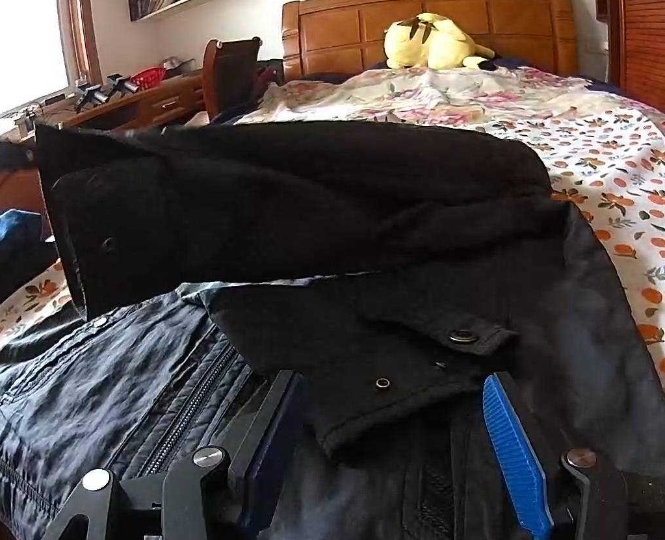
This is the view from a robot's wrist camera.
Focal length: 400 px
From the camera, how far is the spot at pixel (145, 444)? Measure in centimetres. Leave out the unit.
19.2

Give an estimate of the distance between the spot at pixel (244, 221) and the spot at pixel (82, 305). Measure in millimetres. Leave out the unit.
125

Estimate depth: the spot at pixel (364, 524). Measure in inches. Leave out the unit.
5.2

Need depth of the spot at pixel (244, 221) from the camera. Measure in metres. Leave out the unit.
0.273

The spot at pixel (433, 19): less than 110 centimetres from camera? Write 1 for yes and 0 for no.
0

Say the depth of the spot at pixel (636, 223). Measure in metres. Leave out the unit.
0.330

